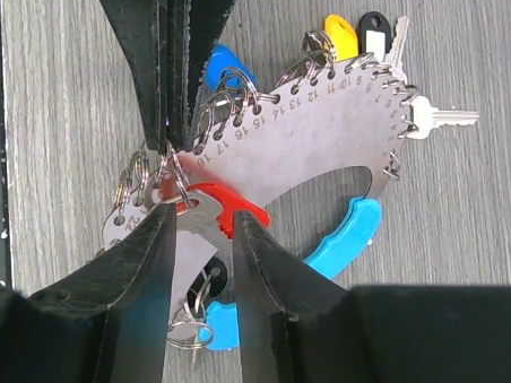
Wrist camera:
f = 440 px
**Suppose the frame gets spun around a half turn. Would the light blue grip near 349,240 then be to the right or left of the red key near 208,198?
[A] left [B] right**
A

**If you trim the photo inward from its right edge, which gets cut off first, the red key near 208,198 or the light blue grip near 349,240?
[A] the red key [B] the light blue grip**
B

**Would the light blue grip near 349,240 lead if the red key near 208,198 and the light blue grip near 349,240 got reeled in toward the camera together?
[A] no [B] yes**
A

